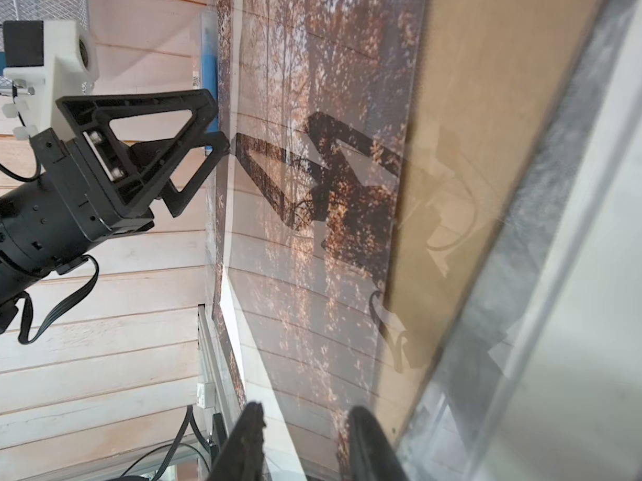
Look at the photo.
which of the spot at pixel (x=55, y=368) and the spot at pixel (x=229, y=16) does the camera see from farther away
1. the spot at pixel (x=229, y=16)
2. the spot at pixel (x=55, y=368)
2.
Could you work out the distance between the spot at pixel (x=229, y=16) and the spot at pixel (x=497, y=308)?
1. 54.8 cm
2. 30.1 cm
2.
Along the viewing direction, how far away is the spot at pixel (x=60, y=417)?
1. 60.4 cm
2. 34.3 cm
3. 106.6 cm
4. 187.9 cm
1.
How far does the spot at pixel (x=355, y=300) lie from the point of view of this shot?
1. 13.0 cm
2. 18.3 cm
1.
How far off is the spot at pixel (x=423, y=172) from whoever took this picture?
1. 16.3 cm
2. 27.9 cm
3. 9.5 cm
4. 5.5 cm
3.
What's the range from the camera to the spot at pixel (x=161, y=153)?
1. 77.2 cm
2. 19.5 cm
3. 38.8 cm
2.
